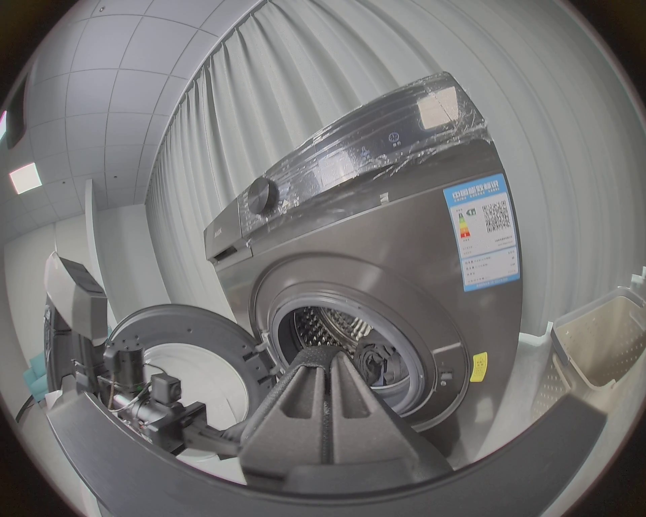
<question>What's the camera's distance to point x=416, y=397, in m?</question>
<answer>Close to 0.23 metres.</answer>
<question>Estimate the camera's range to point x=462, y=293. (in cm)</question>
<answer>I'd say 16 centimetres.</answer>
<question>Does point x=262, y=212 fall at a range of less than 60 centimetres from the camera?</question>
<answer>Yes.</answer>
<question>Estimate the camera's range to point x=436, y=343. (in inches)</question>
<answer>Roughly 8 inches.</answer>
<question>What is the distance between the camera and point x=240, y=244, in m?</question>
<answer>Looks like 0.33 metres.</answer>
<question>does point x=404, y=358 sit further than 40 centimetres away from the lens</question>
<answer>No.</answer>
